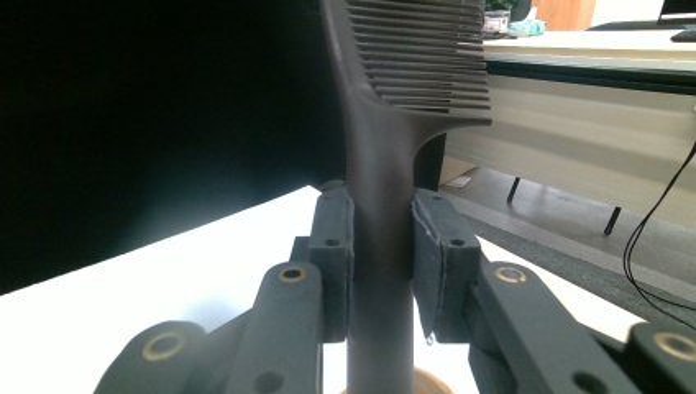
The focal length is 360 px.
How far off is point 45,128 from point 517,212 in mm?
1676

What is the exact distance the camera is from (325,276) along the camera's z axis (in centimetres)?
7.7

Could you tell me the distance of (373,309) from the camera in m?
0.090

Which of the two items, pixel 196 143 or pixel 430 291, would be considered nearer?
pixel 430 291

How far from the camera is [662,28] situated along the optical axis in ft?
4.252

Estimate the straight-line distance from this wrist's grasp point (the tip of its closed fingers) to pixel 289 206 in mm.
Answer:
383

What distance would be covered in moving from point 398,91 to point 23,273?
47.9cm

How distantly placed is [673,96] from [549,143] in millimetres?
374

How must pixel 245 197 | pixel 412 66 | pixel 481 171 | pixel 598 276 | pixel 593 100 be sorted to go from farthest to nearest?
pixel 481 171, pixel 598 276, pixel 593 100, pixel 245 197, pixel 412 66

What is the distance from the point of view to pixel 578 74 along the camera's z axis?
2.676 feet

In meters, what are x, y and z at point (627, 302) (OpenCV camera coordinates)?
(0.887, 0.332, 1.114)

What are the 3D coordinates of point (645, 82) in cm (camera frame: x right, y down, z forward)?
(61.0, -23.4, 72.0)

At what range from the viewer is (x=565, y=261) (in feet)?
4.275

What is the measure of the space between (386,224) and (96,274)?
0.410m

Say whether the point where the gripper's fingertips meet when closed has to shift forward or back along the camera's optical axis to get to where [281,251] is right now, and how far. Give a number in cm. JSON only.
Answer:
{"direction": "forward", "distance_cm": 28.0}

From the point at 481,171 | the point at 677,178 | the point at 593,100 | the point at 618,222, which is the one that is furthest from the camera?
the point at 481,171

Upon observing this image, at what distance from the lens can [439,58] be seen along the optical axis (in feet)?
0.287

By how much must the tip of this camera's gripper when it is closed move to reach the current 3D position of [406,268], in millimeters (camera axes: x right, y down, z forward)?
(6, 10, -21)

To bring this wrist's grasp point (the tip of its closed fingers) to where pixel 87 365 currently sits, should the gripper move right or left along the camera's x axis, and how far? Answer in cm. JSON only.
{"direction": "left", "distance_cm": 21.2}

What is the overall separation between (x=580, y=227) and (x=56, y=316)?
1.697 metres

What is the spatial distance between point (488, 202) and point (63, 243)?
1.658 m

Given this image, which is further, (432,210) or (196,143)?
(196,143)

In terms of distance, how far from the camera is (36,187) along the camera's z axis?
0.371 metres

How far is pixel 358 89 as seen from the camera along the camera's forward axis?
85 mm

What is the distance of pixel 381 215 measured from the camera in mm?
88

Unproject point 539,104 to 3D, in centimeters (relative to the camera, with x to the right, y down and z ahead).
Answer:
(70.1, -34.0, 128.8)
